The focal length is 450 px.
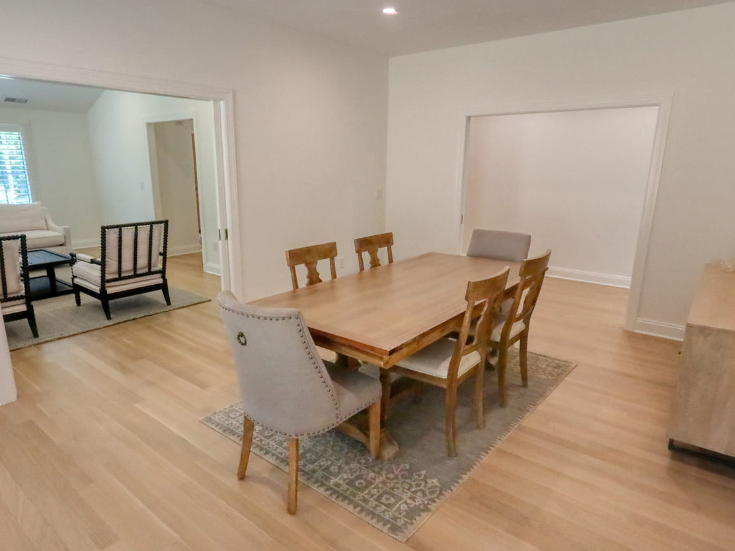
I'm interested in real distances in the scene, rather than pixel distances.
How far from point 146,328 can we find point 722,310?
4.06m

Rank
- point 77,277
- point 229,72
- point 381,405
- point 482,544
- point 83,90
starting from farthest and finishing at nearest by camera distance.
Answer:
point 83,90
point 77,277
point 229,72
point 381,405
point 482,544

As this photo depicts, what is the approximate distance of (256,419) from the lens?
1883mm

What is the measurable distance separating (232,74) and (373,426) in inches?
114

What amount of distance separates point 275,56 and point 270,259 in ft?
5.72

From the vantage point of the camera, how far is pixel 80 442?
2269 mm

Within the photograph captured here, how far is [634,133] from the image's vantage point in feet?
16.6

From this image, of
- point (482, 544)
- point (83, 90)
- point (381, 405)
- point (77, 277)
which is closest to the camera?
point (482, 544)

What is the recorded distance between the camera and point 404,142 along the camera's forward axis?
16.6 feet

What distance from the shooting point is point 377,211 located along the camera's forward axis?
523 cm

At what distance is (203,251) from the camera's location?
596 centimetres

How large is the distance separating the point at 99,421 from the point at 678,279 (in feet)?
14.0

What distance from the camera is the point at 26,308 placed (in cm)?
353

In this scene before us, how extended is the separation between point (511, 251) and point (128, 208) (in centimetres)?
597

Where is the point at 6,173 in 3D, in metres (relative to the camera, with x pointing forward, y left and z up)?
(6.61, 5.46, 1.54)

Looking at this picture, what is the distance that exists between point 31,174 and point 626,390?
8.25m

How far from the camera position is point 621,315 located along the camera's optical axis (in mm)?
4334

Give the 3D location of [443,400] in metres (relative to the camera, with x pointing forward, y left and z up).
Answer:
(2.82, -0.47, -0.79)

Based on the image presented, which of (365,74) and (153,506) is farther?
(365,74)

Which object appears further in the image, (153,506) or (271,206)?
(271,206)

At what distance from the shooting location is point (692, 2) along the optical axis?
319 cm

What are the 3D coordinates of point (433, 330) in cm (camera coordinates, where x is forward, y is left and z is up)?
(202, -29, -25)
